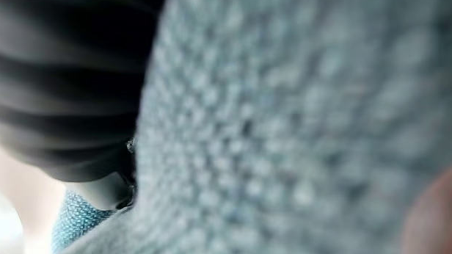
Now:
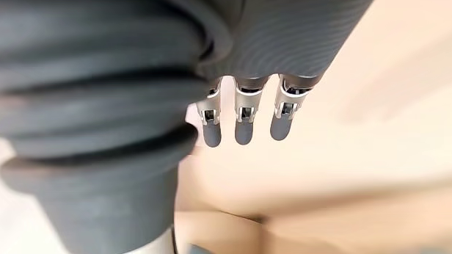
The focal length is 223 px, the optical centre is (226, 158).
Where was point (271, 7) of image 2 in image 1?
moved
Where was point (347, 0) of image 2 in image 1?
moved
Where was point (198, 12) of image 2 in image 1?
moved
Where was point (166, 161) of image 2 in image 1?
moved
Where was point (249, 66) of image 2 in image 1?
moved
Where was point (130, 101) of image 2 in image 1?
moved
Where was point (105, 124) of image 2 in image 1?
moved
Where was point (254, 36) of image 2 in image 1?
moved
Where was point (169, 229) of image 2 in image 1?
on the gripper
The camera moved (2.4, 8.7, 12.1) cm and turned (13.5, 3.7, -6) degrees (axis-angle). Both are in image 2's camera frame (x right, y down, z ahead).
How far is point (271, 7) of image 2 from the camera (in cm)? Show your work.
Same point in image 1: it moved, so can't triangulate
Depth ≈ 5.6 cm
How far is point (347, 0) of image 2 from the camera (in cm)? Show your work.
Same point in image 1: it moved, so can't triangulate
Depth ≈ 5.7 cm
